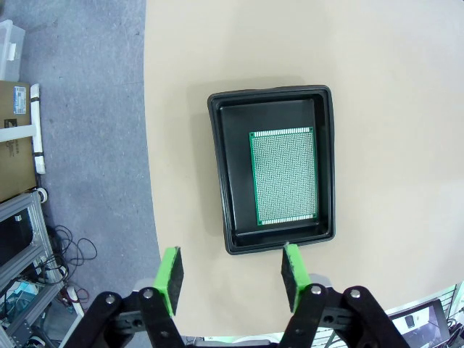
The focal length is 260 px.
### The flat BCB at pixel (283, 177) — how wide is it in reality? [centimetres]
8.2

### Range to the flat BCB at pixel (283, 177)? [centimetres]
31.9

